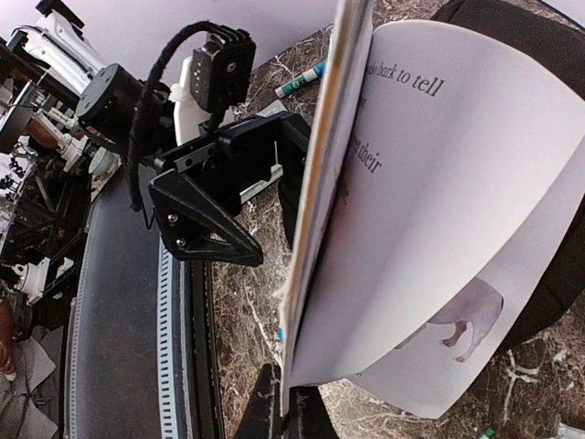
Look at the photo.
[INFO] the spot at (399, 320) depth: 7.4 cm
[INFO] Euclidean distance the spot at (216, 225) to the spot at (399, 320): 12.7 cm
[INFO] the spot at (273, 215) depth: 43.9 cm
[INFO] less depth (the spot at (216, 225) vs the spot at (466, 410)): the spot at (216, 225)
